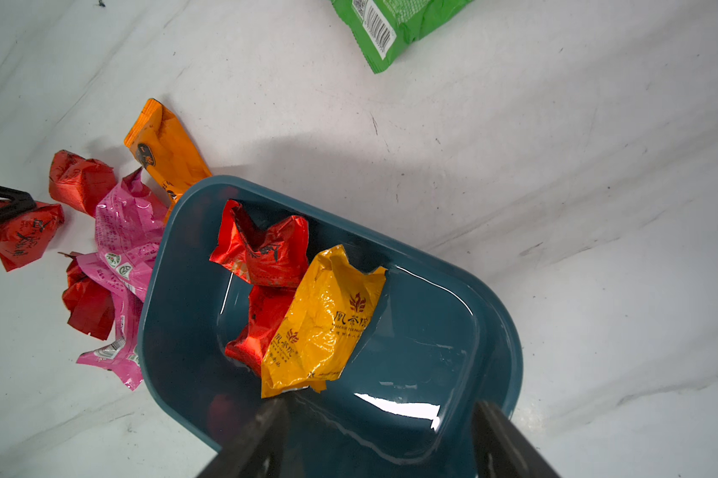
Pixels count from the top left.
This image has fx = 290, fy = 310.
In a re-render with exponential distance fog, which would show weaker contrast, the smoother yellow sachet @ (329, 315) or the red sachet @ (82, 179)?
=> the red sachet
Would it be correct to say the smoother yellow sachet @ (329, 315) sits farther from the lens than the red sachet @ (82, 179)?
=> no
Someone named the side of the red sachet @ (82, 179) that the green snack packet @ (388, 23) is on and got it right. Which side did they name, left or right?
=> right
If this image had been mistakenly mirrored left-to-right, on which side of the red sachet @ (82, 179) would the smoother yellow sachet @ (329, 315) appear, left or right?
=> left
